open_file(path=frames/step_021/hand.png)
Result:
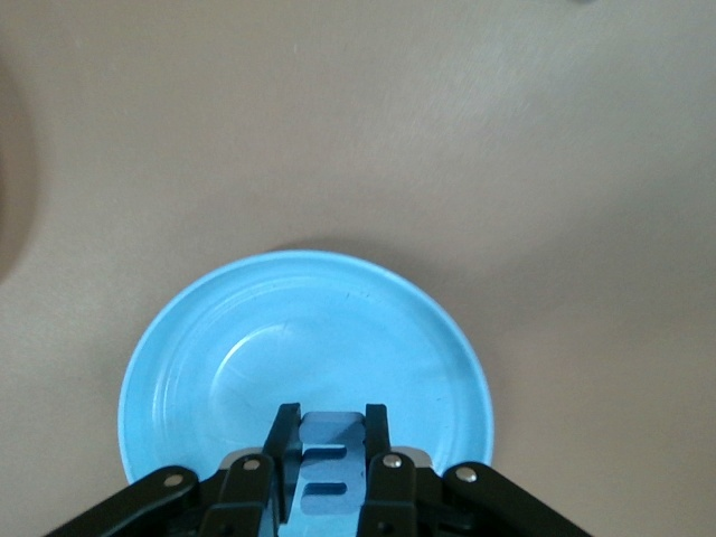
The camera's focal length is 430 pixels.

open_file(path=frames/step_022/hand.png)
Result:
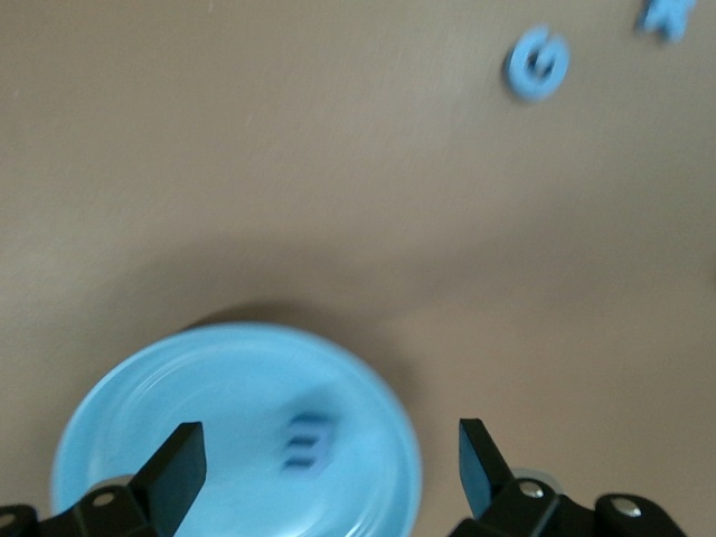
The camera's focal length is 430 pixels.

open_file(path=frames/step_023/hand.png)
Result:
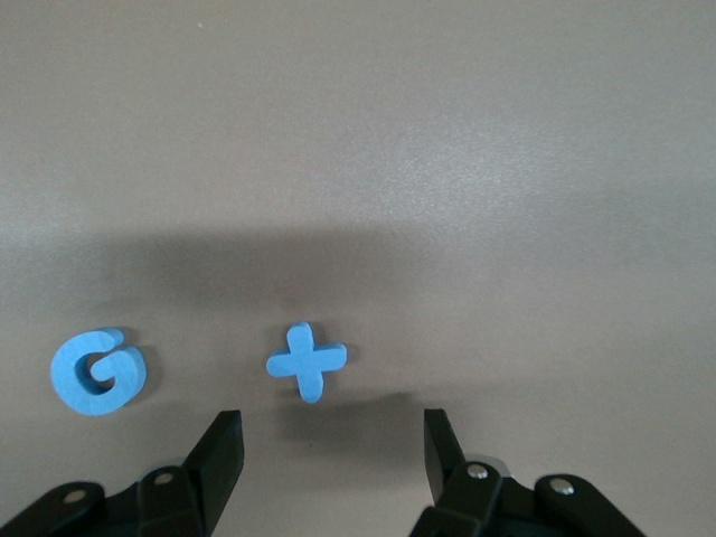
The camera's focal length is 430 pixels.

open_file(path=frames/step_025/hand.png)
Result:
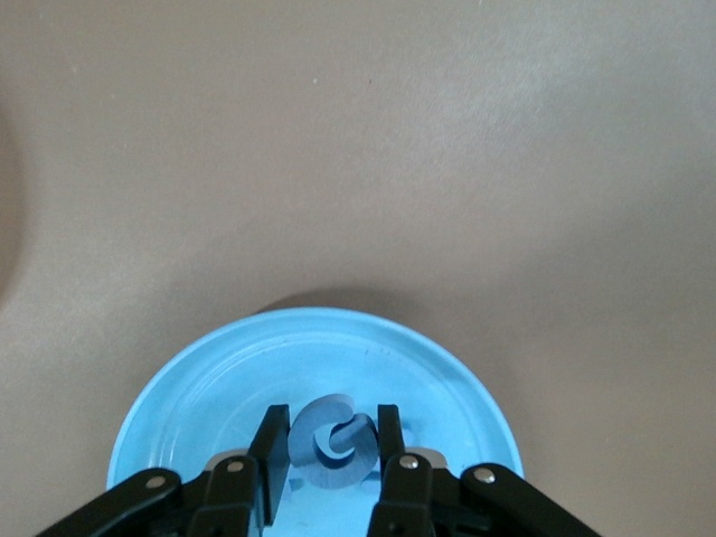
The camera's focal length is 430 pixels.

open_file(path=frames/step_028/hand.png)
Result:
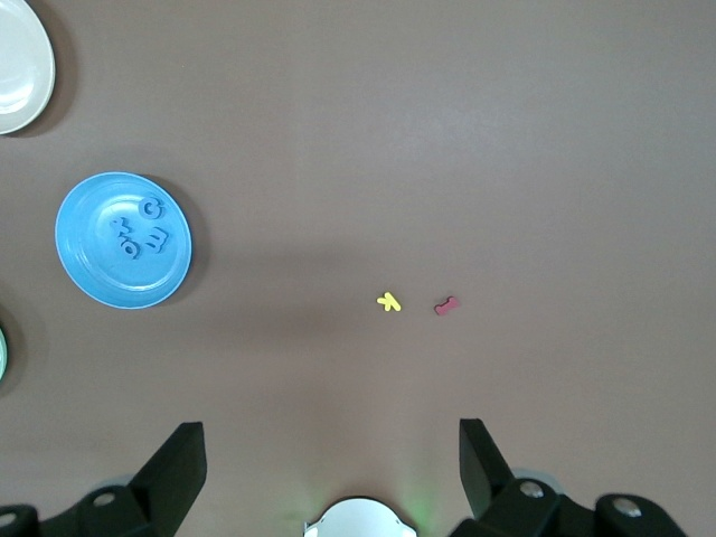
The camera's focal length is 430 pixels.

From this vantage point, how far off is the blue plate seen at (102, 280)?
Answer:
Around 25.2 in
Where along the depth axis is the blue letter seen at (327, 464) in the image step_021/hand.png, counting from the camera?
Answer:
Around 5.7 in
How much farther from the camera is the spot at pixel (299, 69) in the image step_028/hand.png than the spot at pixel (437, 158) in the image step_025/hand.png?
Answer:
14.7 in
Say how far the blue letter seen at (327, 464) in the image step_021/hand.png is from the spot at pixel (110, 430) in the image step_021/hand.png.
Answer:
Around 7.1 in
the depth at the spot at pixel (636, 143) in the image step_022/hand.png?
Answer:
Around 9.9 in
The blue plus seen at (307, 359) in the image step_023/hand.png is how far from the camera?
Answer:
Around 6.4 in
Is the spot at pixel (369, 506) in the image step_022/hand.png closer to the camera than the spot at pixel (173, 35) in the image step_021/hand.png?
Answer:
No
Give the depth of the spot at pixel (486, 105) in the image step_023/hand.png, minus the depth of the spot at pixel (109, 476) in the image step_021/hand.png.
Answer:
-3.9 in
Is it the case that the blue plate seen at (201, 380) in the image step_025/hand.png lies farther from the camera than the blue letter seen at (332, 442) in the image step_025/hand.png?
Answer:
Yes
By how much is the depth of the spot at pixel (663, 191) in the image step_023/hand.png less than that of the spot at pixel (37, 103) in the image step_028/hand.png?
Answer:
16.7 in
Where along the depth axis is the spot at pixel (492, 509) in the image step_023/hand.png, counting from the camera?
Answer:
Around 3.8 in
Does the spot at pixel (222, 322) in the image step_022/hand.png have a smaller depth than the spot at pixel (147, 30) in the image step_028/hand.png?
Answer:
Yes
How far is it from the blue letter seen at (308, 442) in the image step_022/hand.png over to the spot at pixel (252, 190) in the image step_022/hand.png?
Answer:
Around 5.9 in
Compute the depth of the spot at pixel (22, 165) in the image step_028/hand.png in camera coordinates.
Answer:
Around 24.5 in
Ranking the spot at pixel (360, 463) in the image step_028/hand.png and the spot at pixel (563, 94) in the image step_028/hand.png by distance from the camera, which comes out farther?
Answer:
The spot at pixel (360, 463) in the image step_028/hand.png
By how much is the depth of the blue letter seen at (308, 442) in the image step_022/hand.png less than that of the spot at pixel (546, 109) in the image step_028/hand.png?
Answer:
12.9 in
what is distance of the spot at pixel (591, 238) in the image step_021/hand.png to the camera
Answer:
Around 9.4 in
